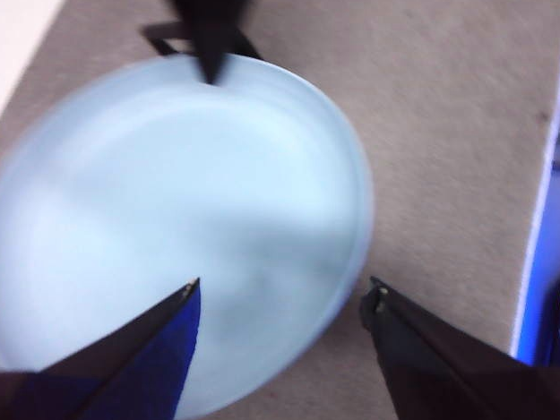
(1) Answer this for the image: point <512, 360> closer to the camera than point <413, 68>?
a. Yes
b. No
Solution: a. Yes
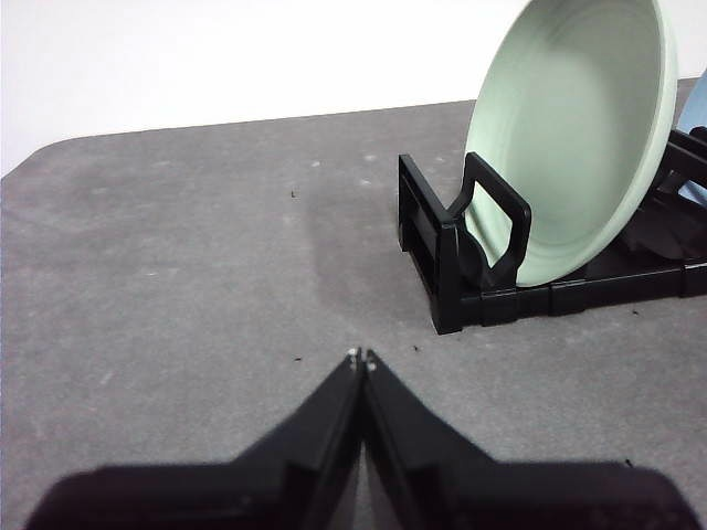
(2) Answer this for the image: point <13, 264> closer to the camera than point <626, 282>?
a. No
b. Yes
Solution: a. No
